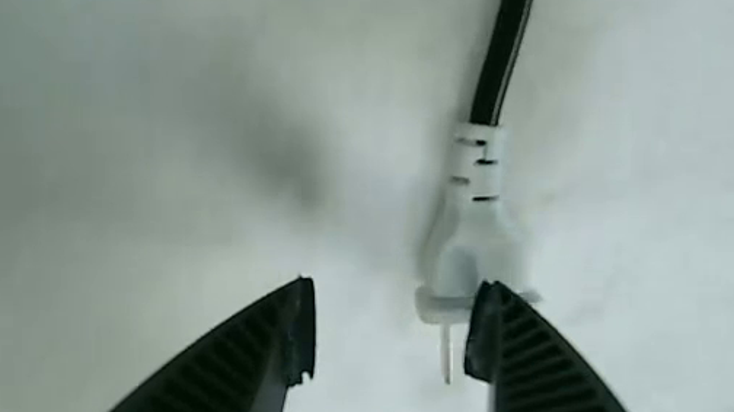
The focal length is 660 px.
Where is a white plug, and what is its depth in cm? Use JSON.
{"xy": [472, 248], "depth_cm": 13.9}
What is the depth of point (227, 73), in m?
0.125
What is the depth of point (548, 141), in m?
0.132
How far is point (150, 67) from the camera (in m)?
0.125
